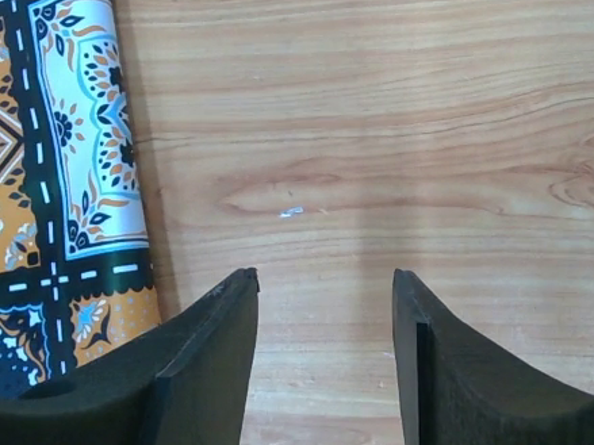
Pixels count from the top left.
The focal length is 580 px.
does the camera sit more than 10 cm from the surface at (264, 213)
yes
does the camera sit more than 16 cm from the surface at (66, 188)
yes
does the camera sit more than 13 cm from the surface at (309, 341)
yes
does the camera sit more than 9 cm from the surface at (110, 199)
yes
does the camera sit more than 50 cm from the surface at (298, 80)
no
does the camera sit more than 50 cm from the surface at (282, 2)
no
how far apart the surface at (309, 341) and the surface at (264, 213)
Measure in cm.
5.3 cm
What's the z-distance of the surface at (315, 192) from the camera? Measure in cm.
22.6 cm
